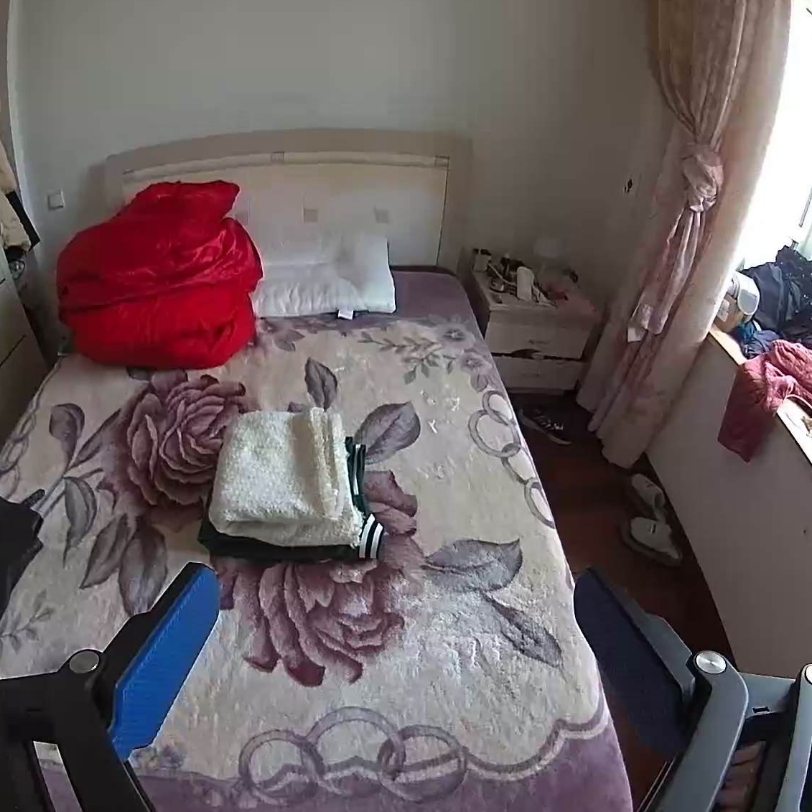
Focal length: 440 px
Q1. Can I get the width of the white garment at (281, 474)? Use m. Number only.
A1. 0.28

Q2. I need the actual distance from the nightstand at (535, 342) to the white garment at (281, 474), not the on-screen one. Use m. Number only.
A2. 1.49

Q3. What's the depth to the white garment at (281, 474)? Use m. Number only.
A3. 0.89

